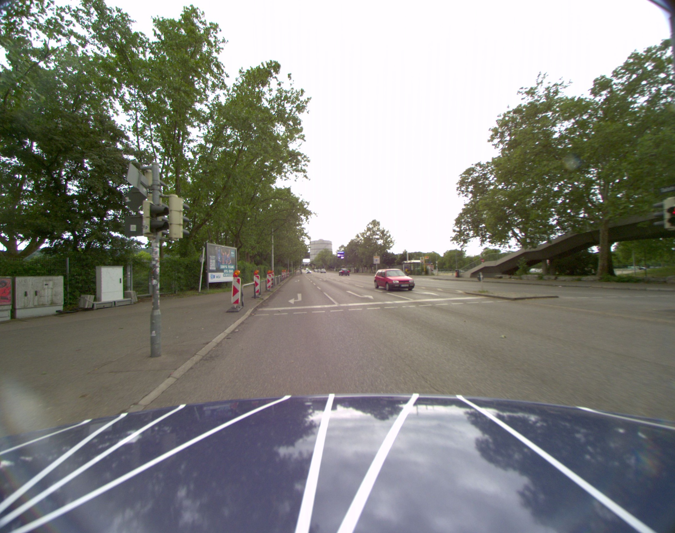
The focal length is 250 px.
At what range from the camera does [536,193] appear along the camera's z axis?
798 inches

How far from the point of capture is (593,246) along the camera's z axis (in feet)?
81.8

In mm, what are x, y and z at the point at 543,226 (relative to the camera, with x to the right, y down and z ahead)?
(15689, -3007, 19377)

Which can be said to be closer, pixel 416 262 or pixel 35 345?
pixel 35 345

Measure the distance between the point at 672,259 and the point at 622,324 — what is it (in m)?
52.6

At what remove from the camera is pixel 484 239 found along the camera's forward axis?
35.0m

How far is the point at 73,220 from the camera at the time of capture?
10.4 m

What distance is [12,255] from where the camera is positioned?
18.5 m

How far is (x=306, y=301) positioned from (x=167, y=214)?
922 centimetres

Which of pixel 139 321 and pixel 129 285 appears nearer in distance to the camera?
pixel 139 321

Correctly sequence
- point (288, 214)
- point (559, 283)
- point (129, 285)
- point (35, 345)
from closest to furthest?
1. point (35, 345)
2. point (129, 285)
3. point (559, 283)
4. point (288, 214)

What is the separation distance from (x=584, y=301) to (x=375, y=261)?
1919 inches

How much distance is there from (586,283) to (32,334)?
30.0 m

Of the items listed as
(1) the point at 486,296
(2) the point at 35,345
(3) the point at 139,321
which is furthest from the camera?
(1) the point at 486,296

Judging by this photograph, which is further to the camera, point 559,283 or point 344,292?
point 559,283

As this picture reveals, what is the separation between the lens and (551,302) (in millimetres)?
10166

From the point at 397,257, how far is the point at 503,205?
36824 millimetres

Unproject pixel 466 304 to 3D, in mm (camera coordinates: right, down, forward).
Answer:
(5546, 1631, 10796)

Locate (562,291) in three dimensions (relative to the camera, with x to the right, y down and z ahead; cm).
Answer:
(1383, 154, 1561)

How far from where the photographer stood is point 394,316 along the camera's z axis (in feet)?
28.5

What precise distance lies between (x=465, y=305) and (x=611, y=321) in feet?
13.2

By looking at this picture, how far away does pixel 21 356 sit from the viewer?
498 cm

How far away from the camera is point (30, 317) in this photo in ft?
27.6
